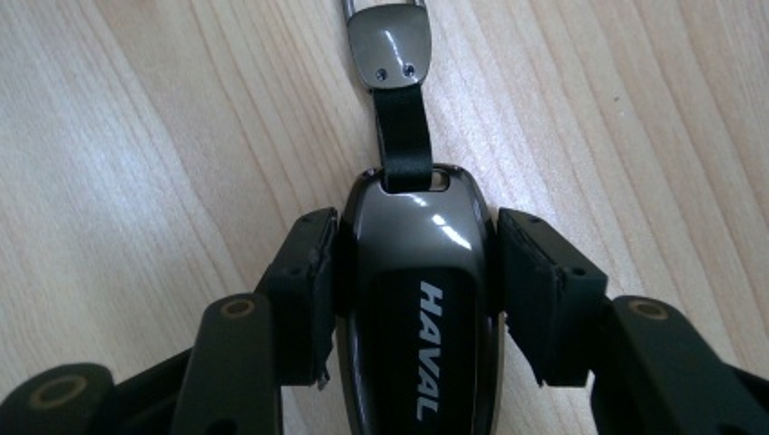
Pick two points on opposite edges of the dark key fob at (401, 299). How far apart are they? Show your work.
Actual size ~ 3.3 cm
Edge pixels: (338, 299), (497, 299)
Apparent size = 497 - 338 = 159 px
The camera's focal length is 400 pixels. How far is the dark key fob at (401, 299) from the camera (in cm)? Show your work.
Distance from the camera = focal length * actual size / apparent size = 400 * 3.3 / 159 = 8.3 cm
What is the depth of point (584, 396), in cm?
11.4
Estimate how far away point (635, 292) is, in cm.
11.2
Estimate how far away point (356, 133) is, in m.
0.11
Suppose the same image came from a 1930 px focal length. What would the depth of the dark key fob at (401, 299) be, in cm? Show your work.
Distance from the camera = focal length * actual size / apparent size = 1930 * 3.3 / 159 = 40.1 cm
